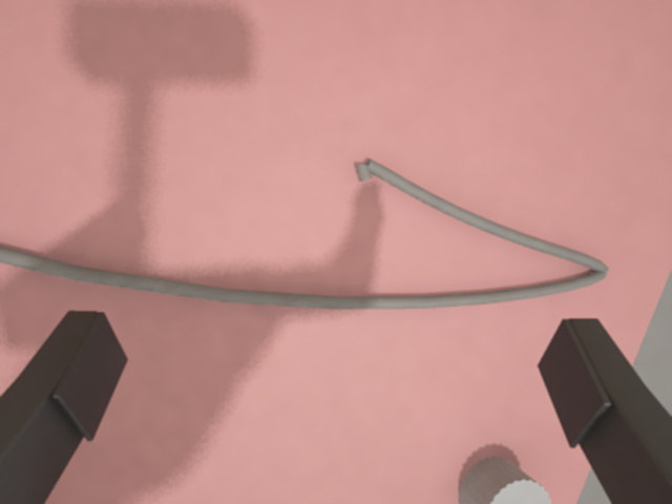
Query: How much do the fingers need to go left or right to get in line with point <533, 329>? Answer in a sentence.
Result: The lateral shift required before the jaws line up with point <533, 329> is 115 millimetres right.
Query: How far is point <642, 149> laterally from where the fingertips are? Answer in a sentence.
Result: The horizontal offset in the image from the tool tip to point <642, 149> is 189 millimetres right.
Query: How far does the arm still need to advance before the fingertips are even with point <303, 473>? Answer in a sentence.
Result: The forward distance from the fingertips along the gripper's pointing direction to point <303, 473> is 26 millimetres.
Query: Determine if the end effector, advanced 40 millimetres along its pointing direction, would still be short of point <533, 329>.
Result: Yes.
